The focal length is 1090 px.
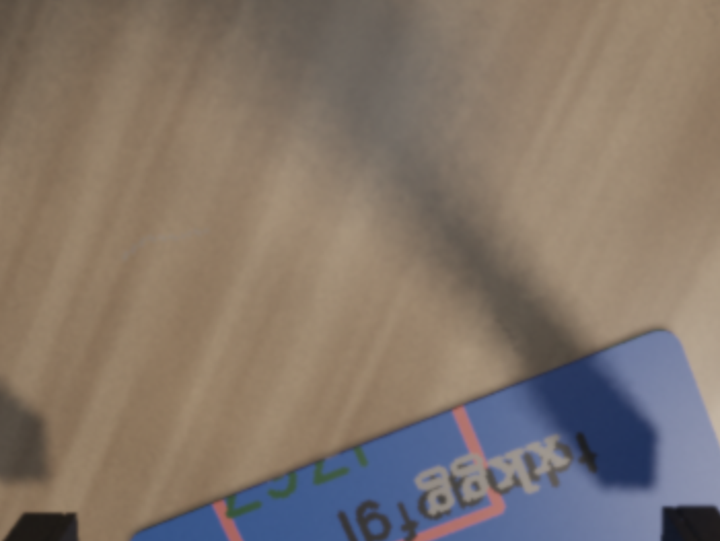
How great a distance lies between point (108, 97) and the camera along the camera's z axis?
0.486ft

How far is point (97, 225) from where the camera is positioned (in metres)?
0.15

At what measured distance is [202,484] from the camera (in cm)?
16.1

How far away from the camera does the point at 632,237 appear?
15.1 centimetres

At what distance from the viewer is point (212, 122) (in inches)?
5.85

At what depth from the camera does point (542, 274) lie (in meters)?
0.15

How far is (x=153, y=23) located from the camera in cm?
14.6

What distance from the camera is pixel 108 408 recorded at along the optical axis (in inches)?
6.24

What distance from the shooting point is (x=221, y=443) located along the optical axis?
159 mm
